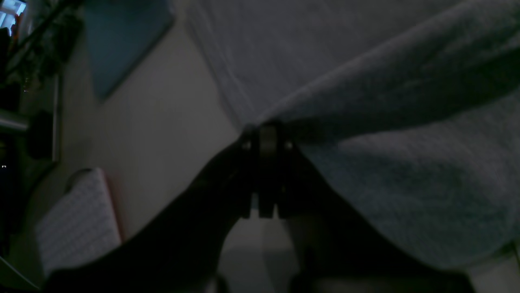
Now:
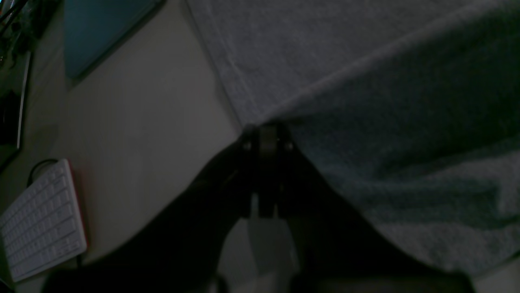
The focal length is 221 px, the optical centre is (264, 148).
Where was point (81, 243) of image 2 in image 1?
[116, 241]
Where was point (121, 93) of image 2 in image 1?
[143, 107]
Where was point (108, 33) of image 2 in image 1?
[129, 55]
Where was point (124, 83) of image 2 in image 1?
[145, 98]
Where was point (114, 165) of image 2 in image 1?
[140, 171]
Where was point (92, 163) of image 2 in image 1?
[120, 170]
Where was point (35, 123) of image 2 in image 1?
[69, 137]
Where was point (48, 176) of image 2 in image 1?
[84, 183]
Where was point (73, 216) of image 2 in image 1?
[108, 217]
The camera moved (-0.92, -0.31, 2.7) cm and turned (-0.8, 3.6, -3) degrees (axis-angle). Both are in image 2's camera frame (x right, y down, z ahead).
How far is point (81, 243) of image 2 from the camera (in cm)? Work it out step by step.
In image 1: (116, 241)
Lens distortion: small
Without the rotation = (116, 241) rotated by (0.8, -3.6, 3) degrees = (91, 233)
Parallax in x = 91 - 81 = 10 px
Pixels from centre = 91 - 264 = -173 px
Depth = (focal length * move right - pixels from centre * move ahead) / parallax = (221 * (-0.92) - (-173) * 2.7) / 10 = (-203.32 - (-467.1)) / 10 = 263.78 / 10 = 26.4 cm
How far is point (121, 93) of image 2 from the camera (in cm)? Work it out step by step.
In image 1: (143, 107)
Lens distortion: small
Without the rotation = (143, 107) rotated by (0.8, -3.6, 3) degrees = (126, 95)
Parallax in x = 126 - 121 = 5 px, too small to triangulate
Depth: about 30.2 cm
